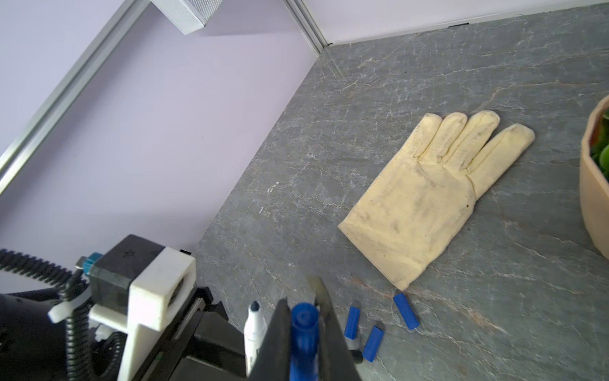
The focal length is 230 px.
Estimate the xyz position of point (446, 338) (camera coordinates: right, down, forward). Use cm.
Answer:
(14.9, 14.5, 25.6)

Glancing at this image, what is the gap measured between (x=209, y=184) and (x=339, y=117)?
392mm

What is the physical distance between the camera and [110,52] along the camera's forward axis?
17.43 inches

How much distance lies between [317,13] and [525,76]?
52.9 cm

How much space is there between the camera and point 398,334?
0.930ft

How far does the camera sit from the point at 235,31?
0.58 metres

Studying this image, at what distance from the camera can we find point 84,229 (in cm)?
53.6

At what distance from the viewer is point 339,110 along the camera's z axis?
0.52 metres

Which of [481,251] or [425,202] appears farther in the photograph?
[425,202]

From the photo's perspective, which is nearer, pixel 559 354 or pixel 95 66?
pixel 559 354

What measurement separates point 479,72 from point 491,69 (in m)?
0.01

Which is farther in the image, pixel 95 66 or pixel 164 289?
pixel 95 66

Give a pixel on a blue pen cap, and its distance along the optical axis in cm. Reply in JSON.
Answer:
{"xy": [302, 338], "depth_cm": 7.8}

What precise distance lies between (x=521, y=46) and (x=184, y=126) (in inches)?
26.16

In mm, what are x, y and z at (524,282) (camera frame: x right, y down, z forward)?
(216, 84, 237)

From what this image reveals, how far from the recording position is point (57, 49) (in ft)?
1.37

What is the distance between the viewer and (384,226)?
1.120ft

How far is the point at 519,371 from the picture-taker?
0.712 feet
